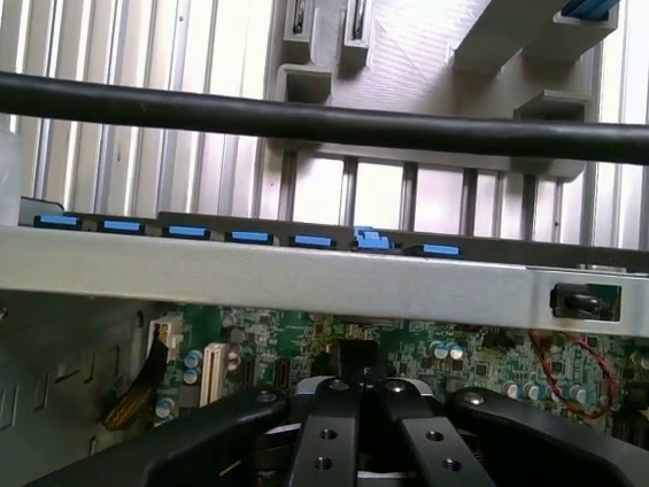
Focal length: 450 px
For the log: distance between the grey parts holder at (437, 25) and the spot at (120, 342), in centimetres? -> Roughly 27 centimeters.
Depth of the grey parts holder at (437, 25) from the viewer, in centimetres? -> Roughly 29 centimeters.
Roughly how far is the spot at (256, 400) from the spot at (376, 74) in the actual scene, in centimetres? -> Roughly 24 centimeters.
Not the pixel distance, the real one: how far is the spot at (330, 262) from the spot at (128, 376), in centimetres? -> Roughly 18 centimeters.
